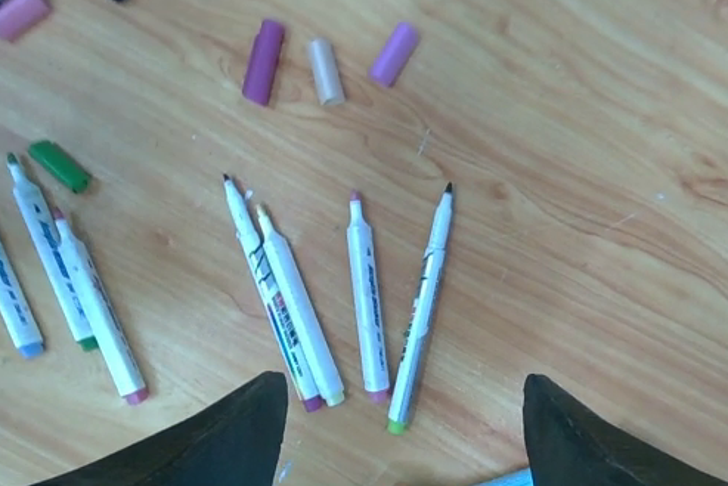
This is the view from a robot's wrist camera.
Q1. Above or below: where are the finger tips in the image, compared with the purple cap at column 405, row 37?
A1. Below.

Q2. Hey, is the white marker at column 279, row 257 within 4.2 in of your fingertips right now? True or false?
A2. false

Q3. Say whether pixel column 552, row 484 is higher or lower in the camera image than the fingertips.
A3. Lower.

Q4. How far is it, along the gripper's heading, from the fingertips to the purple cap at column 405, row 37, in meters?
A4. About 0.210 m.

